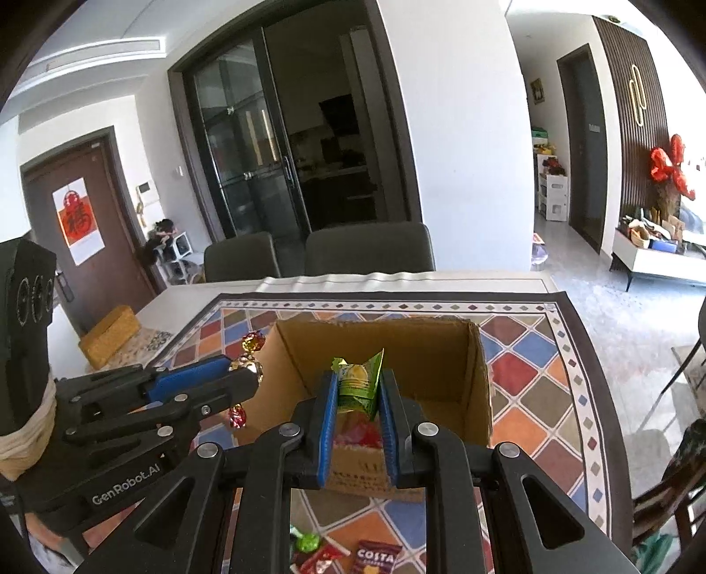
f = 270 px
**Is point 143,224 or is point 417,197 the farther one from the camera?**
Point 143,224

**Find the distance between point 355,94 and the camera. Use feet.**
~4.0ft

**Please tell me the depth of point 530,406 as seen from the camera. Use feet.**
~1.0ft

